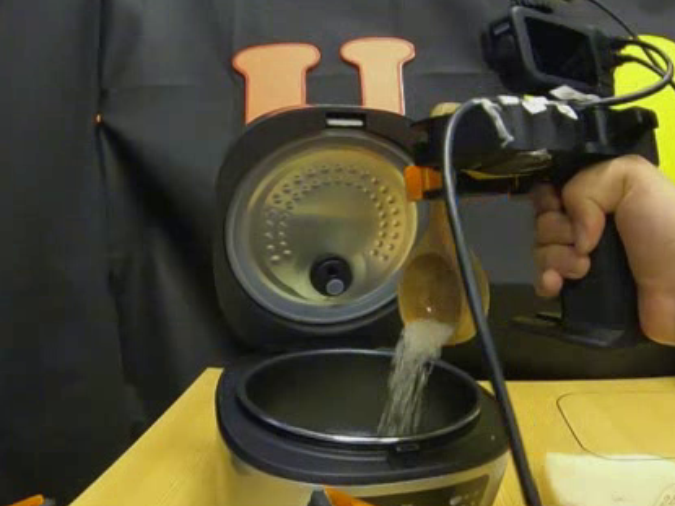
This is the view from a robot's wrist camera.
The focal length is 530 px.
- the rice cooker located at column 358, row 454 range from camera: 29.2 centimetres.
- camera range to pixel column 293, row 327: 45.5 centimetres.
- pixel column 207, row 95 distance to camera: 85.5 centimetres.
